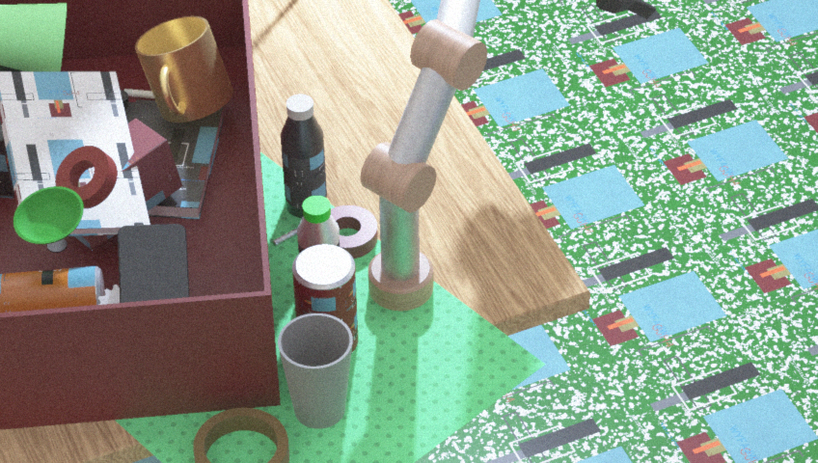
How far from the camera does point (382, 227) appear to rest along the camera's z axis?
7.610 feet

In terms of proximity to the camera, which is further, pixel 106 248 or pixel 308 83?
pixel 308 83

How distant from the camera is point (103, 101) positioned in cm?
244.1

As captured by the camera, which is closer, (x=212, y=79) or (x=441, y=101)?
(x=441, y=101)

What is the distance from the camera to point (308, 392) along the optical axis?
221.1cm

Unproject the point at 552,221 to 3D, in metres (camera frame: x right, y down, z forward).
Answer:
(0.225, -0.016, 3.384)

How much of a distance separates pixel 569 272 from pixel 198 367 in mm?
450

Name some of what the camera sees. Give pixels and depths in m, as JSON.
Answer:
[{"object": "can", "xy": [326, 285], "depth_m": 2.242}, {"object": "mug", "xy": [184, 68], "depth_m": 2.505}]

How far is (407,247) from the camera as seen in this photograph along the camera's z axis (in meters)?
2.329

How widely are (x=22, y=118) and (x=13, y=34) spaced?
146 millimetres

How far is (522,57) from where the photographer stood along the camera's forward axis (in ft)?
12.032

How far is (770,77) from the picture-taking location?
362.1cm

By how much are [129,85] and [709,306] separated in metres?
1.037

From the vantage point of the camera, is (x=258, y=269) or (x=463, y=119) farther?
(x=463, y=119)

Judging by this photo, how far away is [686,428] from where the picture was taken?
10.105ft

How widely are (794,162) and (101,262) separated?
1425 mm

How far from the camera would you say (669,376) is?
315.1cm

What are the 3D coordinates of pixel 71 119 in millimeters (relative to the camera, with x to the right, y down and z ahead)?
(-377, -126, 2412)
